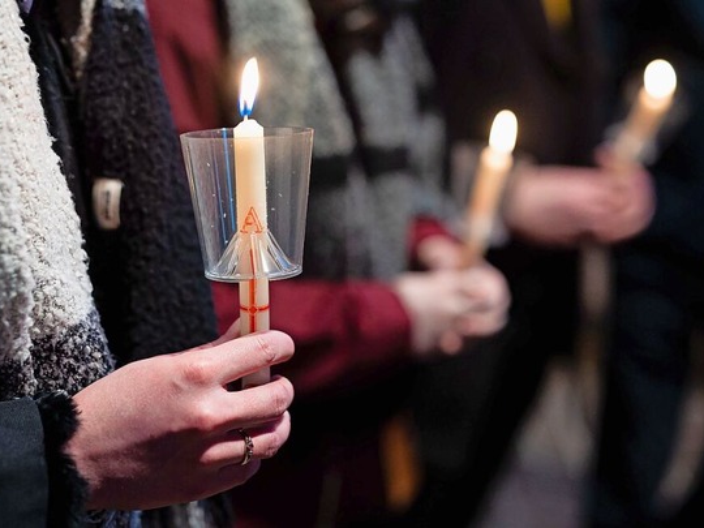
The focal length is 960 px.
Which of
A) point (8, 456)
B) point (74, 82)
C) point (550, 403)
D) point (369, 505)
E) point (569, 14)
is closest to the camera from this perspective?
point (8, 456)

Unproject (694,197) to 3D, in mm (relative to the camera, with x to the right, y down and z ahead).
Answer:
(402, -78, 1133)

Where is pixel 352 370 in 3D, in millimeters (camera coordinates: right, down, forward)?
(0, 76, 681)

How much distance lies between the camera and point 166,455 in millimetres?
350

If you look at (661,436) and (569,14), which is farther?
(661,436)

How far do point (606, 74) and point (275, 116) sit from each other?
594mm

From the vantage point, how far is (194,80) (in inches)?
19.8

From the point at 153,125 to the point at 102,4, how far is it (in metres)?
0.05

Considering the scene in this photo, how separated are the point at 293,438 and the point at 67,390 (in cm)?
32

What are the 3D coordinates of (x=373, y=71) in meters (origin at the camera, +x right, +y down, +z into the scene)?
(0.02, -0.15, 0.73)

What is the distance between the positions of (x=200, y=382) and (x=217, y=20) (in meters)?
0.29

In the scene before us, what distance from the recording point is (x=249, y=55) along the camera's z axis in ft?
1.89

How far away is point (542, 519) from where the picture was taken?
144 centimetres

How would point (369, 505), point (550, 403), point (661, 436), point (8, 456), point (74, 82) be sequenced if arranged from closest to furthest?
point (8, 456) < point (74, 82) < point (369, 505) < point (661, 436) < point (550, 403)

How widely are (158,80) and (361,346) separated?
0.31m

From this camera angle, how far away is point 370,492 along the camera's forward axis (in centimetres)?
77

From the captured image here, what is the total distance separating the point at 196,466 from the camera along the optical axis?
36 centimetres

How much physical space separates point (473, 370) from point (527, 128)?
0.85 feet

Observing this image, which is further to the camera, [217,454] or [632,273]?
[632,273]

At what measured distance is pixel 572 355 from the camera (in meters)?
1.18

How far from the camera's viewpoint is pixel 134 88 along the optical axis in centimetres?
40

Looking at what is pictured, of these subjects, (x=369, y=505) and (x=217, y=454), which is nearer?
(x=217, y=454)

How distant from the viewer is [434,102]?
86cm
